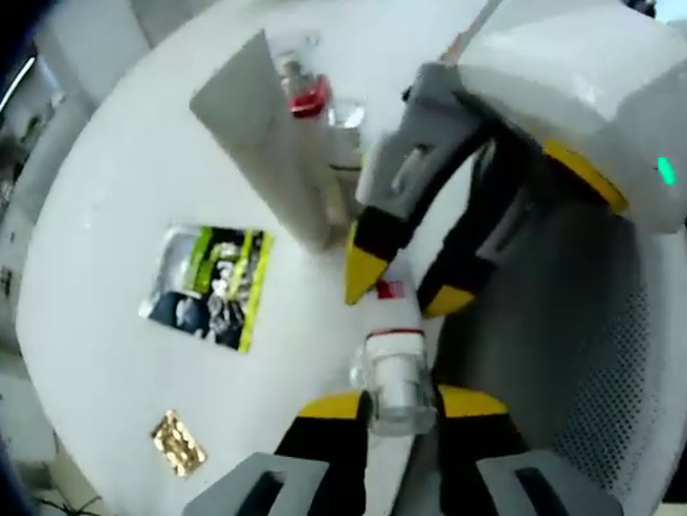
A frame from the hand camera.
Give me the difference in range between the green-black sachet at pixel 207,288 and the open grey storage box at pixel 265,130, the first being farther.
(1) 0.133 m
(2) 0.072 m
1
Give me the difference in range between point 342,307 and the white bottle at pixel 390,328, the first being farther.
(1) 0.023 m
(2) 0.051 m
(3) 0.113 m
3
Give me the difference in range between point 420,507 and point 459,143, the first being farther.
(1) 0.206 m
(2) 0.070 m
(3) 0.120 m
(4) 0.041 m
2
